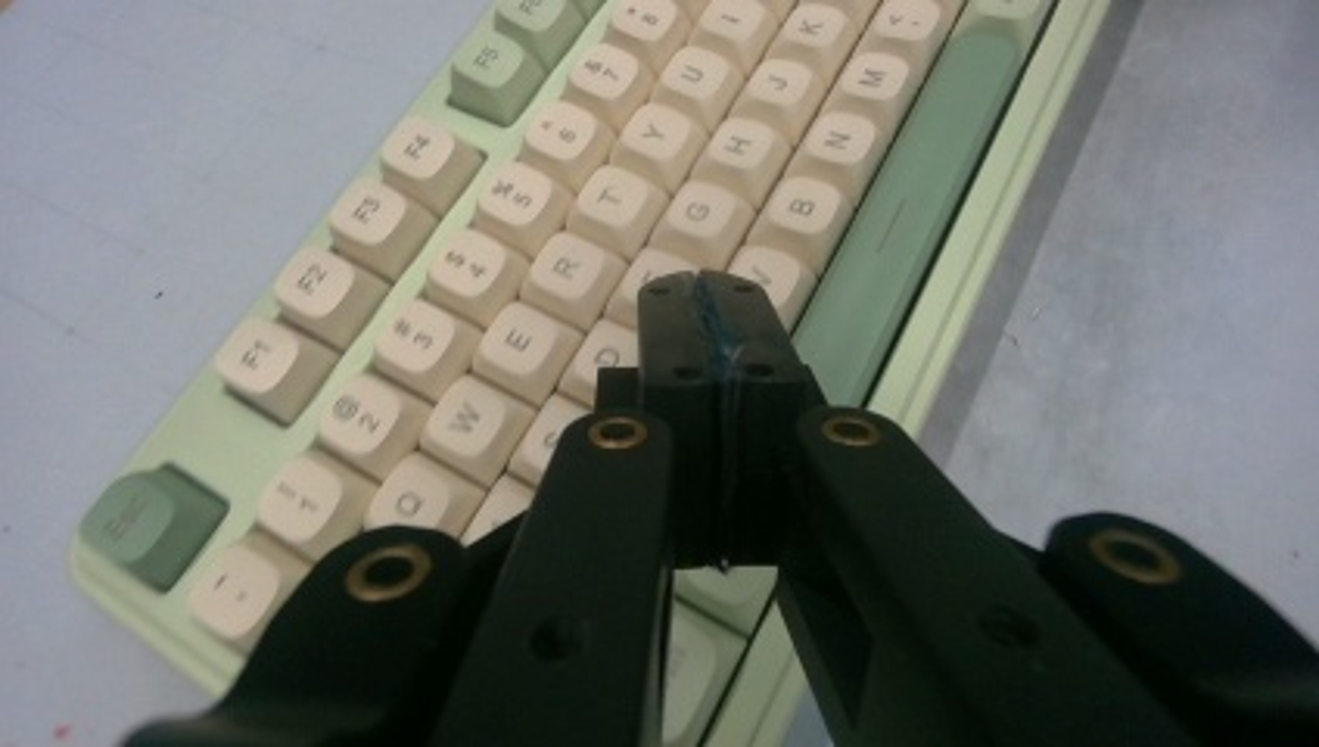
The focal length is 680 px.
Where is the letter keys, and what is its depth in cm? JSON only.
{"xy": [623, 200], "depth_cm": 14.6}
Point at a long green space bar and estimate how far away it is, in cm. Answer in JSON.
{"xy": [900, 219], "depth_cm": 13.6}
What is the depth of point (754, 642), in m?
0.117
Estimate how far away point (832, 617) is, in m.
0.077
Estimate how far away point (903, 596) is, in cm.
5.6
